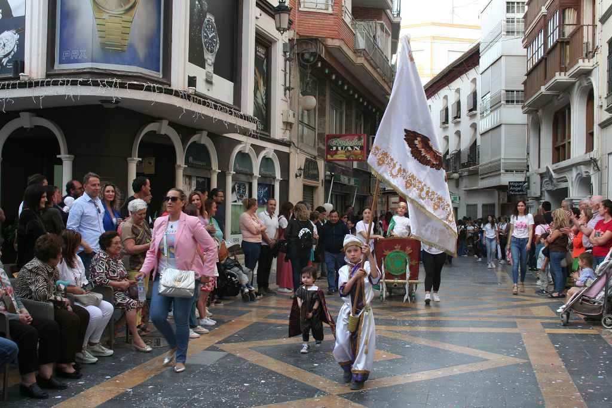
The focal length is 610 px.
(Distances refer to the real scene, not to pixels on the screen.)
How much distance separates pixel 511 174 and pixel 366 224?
24.8 metres

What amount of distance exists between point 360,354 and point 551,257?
295 inches

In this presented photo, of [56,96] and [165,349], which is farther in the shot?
[56,96]

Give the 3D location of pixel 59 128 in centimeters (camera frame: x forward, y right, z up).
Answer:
(1172, -475, 145)

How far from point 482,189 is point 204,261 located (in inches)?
1416

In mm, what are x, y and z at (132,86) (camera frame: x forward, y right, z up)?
(10648, -3029, 2061)

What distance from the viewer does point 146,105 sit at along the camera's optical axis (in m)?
11.4

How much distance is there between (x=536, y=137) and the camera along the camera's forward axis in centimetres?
3092

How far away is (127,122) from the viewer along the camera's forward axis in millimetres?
11883

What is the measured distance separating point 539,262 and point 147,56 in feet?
30.7

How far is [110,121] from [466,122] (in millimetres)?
36187

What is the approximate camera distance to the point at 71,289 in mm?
6230

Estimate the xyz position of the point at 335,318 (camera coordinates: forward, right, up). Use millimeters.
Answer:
(9438, 459, -1781)

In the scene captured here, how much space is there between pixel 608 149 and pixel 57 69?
1623 centimetres

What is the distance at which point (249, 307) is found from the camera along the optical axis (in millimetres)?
10250

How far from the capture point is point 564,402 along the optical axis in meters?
5.24

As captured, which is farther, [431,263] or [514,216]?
[514,216]

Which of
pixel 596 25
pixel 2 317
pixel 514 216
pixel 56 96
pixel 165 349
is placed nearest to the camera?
pixel 2 317

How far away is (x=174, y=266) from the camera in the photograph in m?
6.30

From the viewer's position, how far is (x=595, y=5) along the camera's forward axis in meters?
21.4

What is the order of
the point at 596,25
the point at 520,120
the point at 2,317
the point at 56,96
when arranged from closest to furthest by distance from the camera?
the point at 2,317 < the point at 56,96 < the point at 596,25 < the point at 520,120

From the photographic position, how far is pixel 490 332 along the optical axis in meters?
8.33

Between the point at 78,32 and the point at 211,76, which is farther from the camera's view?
the point at 211,76
